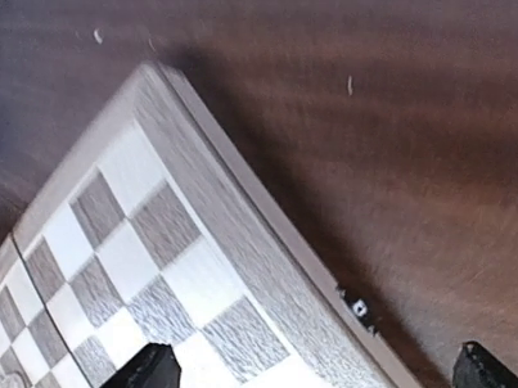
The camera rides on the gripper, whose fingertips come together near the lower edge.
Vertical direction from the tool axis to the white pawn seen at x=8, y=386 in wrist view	down
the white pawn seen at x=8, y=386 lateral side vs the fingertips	left
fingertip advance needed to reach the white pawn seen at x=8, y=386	6.5 centimeters
